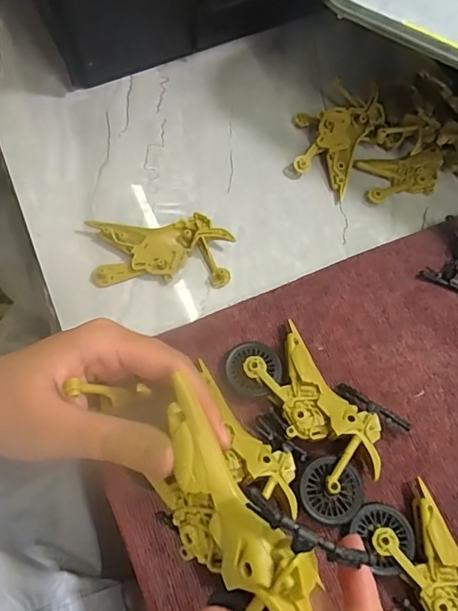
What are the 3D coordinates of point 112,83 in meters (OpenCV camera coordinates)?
(-0.102, -0.194, 0.421)

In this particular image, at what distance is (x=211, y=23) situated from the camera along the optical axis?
392mm

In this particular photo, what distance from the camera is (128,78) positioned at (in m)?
0.424

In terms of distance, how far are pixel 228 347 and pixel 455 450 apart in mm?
157

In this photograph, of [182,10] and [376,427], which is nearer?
[376,427]

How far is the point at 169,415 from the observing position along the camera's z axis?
0.197 metres

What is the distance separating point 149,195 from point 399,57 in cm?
30.6

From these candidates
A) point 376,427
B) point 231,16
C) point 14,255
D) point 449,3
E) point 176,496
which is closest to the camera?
point 176,496

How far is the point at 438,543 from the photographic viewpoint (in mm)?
283

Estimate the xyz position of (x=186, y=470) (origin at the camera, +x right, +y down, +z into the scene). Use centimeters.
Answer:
(-1.7, 6.4, 19.4)

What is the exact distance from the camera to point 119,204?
375 mm

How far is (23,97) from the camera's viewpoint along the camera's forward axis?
1.347 feet

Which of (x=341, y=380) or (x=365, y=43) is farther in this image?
(x=365, y=43)

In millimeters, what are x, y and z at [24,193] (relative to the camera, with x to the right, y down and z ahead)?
(-158, -86, 374)

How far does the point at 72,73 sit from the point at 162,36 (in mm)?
81

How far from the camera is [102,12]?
0.343 metres

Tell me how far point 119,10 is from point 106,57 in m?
0.048

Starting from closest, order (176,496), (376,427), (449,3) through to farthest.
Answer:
1. (176,496)
2. (376,427)
3. (449,3)

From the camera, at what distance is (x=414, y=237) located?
37.5cm

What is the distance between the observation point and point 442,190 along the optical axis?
15.66 inches

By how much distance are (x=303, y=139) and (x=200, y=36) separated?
125 millimetres

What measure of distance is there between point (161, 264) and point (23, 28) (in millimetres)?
286

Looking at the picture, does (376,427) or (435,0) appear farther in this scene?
(435,0)
